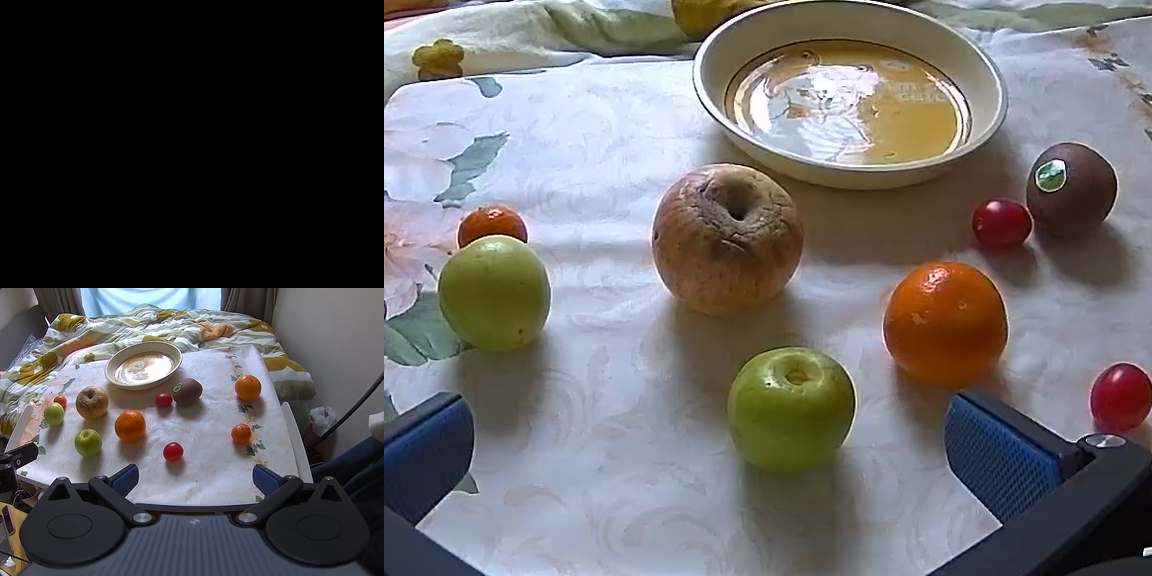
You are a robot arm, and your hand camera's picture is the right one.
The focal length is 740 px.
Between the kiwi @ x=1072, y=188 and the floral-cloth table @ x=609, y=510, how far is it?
Around 0.282 m.
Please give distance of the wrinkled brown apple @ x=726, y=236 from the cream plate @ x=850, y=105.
Around 0.188 m.
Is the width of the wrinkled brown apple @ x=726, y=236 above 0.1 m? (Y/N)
N.
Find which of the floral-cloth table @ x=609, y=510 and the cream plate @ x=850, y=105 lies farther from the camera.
The cream plate.
